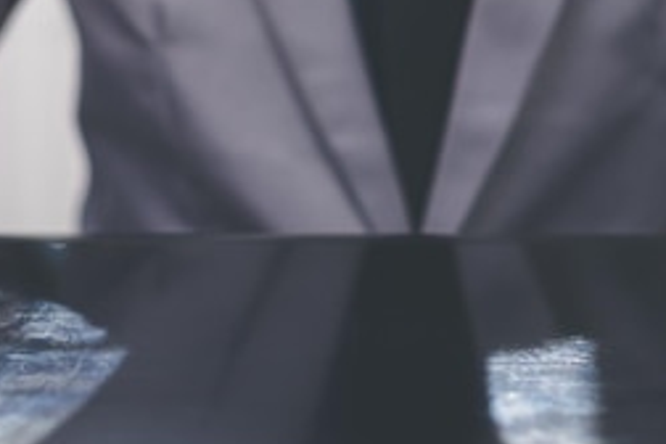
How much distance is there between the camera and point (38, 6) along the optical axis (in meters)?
1.89

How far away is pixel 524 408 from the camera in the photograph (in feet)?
1.76

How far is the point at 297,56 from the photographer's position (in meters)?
1.06

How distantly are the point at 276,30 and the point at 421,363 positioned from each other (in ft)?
1.66

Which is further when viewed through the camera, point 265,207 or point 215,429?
point 265,207

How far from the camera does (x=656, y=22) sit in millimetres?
1115

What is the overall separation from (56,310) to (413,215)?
47cm

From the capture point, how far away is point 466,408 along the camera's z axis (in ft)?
1.77

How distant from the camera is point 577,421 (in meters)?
0.53

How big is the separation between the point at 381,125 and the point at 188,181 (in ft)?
0.43

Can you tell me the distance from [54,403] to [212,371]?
0.05 meters

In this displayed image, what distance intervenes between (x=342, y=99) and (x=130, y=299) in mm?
419

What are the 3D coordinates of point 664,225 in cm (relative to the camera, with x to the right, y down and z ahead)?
(21, 0, 115)

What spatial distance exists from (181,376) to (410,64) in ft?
1.81

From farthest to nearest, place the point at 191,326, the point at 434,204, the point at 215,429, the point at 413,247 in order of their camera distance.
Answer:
the point at 434,204 → the point at 413,247 → the point at 191,326 → the point at 215,429

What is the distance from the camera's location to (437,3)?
1091 millimetres

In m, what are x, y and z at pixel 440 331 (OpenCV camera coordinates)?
(0.04, 0.04, 0.61)

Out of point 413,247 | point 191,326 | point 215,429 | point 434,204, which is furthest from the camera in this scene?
point 434,204

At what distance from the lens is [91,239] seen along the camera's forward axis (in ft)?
2.44

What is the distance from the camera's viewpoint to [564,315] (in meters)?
0.64

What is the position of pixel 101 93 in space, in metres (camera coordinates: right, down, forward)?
(-0.15, -0.08, 1.15)

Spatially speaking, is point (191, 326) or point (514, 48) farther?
point (514, 48)

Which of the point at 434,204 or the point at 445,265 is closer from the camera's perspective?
the point at 445,265
